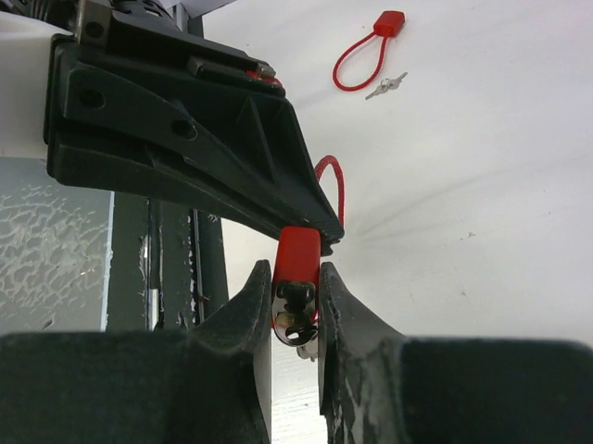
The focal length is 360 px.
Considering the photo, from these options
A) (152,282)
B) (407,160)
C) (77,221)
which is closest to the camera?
(407,160)

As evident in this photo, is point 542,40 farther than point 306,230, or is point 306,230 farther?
point 542,40

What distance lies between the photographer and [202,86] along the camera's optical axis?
0.154m

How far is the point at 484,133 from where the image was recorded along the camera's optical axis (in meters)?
0.403

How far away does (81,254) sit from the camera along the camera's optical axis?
19.71 inches

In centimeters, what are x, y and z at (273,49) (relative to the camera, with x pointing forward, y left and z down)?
(57.2, 4.1, -28.1)

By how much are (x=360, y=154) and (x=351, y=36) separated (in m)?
0.214

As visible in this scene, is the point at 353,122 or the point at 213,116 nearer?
the point at 213,116

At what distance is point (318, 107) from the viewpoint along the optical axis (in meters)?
0.491

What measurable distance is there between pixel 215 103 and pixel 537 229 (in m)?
0.328

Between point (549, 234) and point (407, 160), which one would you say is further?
point (407, 160)

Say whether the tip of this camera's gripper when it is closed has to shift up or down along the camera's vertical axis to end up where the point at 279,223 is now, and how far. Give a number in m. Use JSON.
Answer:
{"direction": "up", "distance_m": 0.020}

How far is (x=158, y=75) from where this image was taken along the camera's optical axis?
0.141 m

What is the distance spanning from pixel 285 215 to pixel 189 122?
0.054 m

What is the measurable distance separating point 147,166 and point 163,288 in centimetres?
32.3

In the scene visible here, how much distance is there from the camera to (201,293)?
43.8 cm

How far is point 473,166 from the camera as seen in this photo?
391 mm

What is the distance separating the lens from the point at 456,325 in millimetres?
331

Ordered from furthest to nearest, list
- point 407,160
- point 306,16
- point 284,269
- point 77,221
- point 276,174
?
point 306,16, point 77,221, point 407,160, point 276,174, point 284,269

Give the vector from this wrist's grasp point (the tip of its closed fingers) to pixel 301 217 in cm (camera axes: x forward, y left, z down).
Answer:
(0.8, -0.1, -2.2)

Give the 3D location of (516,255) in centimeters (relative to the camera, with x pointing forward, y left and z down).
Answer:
(34.0, -20.5, 2.8)

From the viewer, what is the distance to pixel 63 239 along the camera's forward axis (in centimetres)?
52.4

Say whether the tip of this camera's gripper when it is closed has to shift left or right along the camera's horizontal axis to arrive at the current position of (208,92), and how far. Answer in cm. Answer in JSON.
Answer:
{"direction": "left", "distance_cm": 3.9}

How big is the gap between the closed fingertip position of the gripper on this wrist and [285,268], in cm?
1.6

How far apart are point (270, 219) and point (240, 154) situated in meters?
0.032

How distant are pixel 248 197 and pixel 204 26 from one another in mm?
633

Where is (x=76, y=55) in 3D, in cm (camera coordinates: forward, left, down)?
(12.4, 7.8, -5.9)
